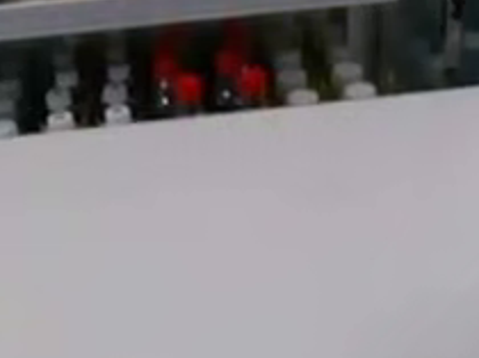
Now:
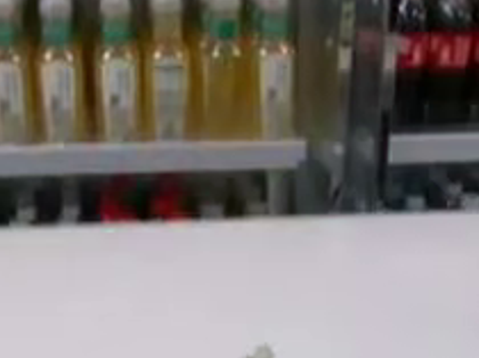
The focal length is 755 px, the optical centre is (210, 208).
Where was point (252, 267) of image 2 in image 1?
[414, 187]
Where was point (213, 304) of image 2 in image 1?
[368, 265]
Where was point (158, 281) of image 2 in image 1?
[269, 222]
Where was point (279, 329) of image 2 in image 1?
out of view
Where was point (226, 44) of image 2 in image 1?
out of view
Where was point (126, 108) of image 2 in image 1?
out of view
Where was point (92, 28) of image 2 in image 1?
out of view
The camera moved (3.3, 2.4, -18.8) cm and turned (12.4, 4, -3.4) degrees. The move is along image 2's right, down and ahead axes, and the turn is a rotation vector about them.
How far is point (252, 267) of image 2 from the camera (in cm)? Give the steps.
In image 1: (414, 187)
Lens distortion: small
Corrected for the turn = (414, 187) rotated by (-12.4, -4, 3.4) degrees = (358, 362)
Parallax in x = 358 − 252 = 106 px
Pixels from centre = 358 − 210 = 148 px
Depth = (focal length × move right − pixels from centre × move ahead) ÷ parallax = (755 × 3.3 − 148 × (-18.8)) ÷ 106 = (2491.5 − (-2782.4)) ÷ 106 = 5273.9 ÷ 106 = 49.8 cm
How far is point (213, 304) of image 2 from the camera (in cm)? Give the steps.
In image 1: (368, 265)
Lens distortion: small
Corrected for the turn = (368, 265) rotated by (-12.4, -4, 3.4) degrees = (310, 441)
Parallax in y = 441 − 304 = 137 px
Pixels from centre = 441 − 208 = 233 px
Depth = (focal length × move down − pixels from centre × move ahead) ÷ parallax = (755 × 2.4 − 233 × (-18.8)) ÷ 137 = (1812 − (-4380.4)) ÷ 137 = 6192.4 ÷ 137 = 45.2 cm
